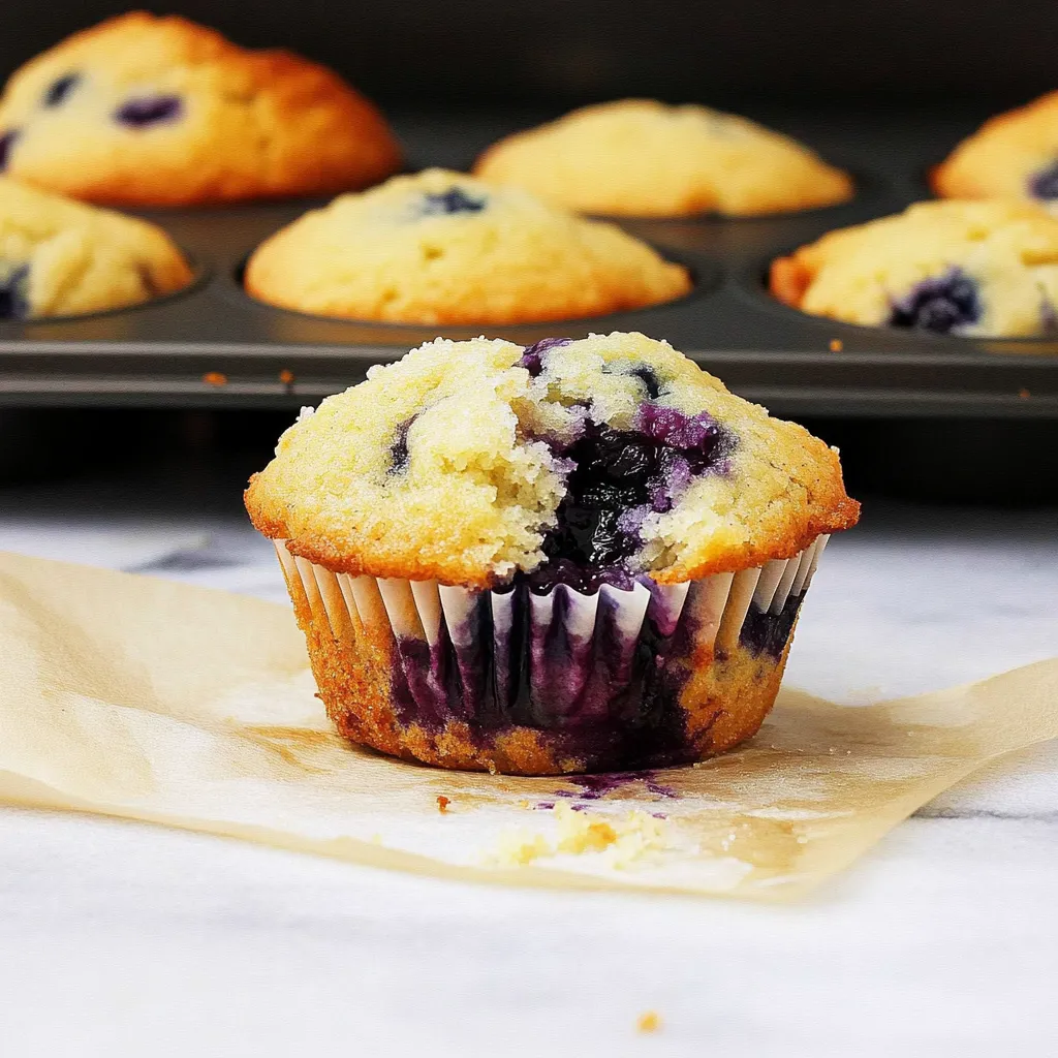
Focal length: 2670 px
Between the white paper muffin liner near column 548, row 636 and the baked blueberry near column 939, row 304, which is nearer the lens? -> The closer one is the white paper muffin liner.
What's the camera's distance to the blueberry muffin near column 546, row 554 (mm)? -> About 320 millimetres.
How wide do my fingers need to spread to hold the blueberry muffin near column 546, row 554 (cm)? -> 6.8 centimetres or so.
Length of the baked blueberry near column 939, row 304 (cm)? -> My estimate is 1.6 centimetres.
